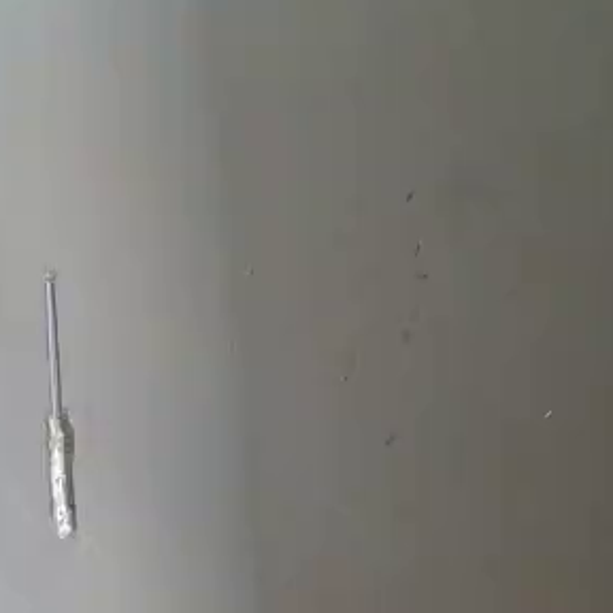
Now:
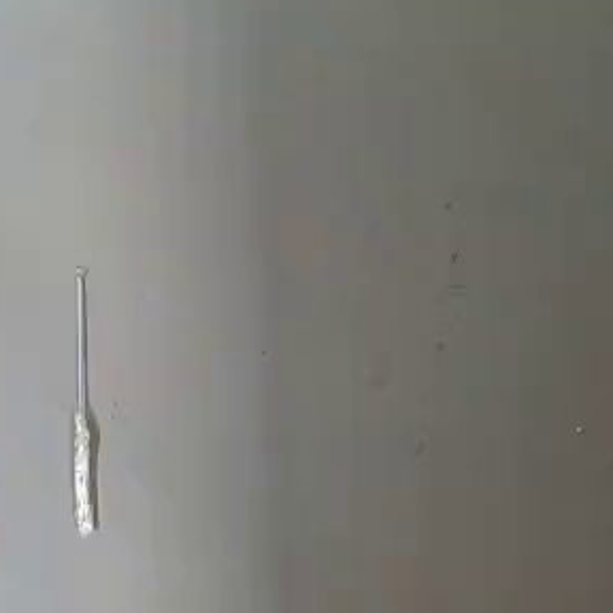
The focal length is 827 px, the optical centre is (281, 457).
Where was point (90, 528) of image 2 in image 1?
[68, 531]
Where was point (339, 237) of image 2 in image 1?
[303, 234]
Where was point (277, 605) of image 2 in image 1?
[256, 600]
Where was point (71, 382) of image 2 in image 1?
[44, 386]
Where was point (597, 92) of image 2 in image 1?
[553, 81]
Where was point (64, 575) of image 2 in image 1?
[45, 578]
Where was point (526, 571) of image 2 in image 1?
[501, 559]
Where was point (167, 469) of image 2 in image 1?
[142, 469]
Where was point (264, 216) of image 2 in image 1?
[229, 215]
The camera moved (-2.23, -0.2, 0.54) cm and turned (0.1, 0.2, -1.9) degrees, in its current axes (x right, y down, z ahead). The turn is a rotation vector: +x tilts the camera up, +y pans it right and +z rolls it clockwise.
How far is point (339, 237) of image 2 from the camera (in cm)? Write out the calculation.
In image 1: (303, 234)
Lens distortion: small
Without the rotation = (303, 234) rotated by (-0.1, -0.2, 1.9) degrees = (307, 236)
Disparity in x = 307 - 339 = -32 px
Pixels from centre = 307 - 281 = 26 px
Depth = (focal length * move right - pixels from centre * move ahead) / disparity = (827 * (-2.23) - 26 * 0.54) / (-32) = (-1844.21 - 14.04) / (-32) = -1858.25 / (-32) = 58.1 cm
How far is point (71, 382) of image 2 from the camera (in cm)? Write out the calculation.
In image 1: (44, 386)
Lens distortion: small
Without the rotation = (44, 386) rotated by (-0.1, -0.2, 1.9) degrees = (43, 380)
Disparity in x = 43 - 71 = -28 px
Pixels from centre = 43 - 281 = -238 px
Depth = (focal length * move right - pixels from centre * move ahead) / disparity = (827 * (-2.23) - (-238) * 0.54) / (-28) = (-1844.21 - (-128.52)) / (-28) = -1715.69 / (-28) = 61.3 cm
